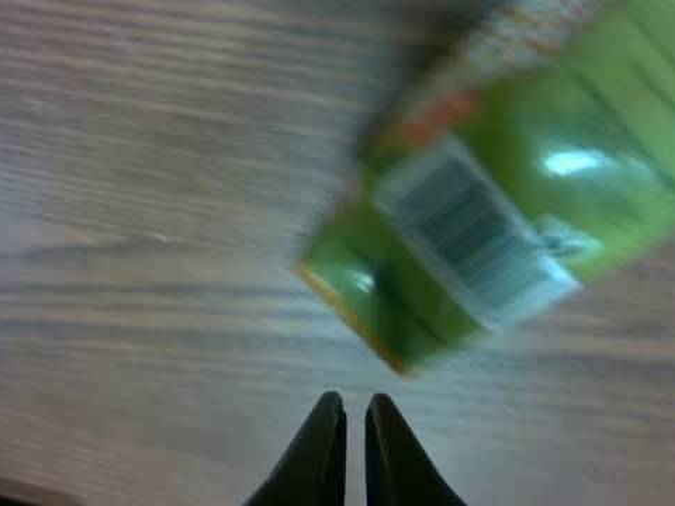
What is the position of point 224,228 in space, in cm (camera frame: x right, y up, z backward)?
(-3.9, 0.9, -16.1)

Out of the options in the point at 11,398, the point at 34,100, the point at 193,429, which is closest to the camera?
the point at 34,100

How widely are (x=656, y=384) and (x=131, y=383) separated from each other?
213 mm

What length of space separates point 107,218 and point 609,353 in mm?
184

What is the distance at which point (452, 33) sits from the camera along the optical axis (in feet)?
0.386

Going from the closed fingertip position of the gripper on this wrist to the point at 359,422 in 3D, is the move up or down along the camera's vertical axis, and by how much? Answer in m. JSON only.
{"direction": "down", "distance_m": 0.037}

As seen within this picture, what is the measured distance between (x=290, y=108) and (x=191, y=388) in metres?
0.133

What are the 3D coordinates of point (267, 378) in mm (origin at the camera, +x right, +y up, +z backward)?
(-29, -52, -191)

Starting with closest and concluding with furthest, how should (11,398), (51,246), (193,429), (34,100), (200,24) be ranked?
1. (200,24)
2. (34,100)
3. (51,246)
4. (193,429)
5. (11,398)

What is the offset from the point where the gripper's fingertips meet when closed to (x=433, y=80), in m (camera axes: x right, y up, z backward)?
(0.023, 0.082, -0.029)

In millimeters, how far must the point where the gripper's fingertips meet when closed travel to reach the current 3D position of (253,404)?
117

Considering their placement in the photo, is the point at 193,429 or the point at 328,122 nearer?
the point at 328,122

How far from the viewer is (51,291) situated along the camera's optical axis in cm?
19.5

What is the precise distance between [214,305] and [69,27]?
103mm

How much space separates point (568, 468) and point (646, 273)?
0.091m

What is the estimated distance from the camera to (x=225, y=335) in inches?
7.26

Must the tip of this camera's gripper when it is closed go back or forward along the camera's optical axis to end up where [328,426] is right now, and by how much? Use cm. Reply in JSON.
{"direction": "back", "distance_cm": 1.9}

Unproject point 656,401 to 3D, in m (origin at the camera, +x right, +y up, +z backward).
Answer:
(0.112, -0.052, -0.155)

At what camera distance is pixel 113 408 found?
22.3cm

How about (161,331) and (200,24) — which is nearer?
(200,24)

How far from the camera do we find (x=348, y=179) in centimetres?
14.3

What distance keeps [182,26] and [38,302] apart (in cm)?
13.9

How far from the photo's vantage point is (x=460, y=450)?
186 mm

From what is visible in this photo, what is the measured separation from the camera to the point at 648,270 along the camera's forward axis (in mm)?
135

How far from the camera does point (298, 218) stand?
0.502 ft

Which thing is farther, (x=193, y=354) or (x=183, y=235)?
(x=193, y=354)

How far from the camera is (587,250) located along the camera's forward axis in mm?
76
